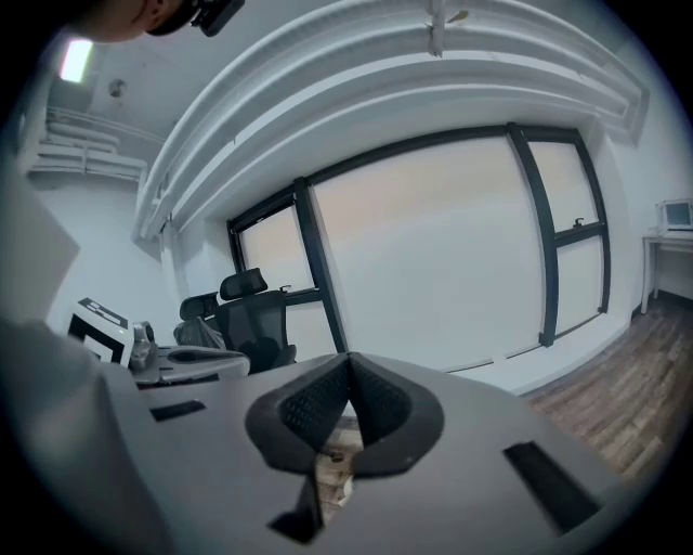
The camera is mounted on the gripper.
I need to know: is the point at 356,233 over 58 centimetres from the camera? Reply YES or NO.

YES.

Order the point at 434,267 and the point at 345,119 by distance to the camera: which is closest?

The point at 345,119.

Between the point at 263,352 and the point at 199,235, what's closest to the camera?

The point at 263,352.

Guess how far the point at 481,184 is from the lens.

82.7 centimetres.

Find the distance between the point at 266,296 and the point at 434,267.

111.5 centimetres.

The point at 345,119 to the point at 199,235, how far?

158.5 centimetres.

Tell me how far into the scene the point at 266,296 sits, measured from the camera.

99.5 centimetres.

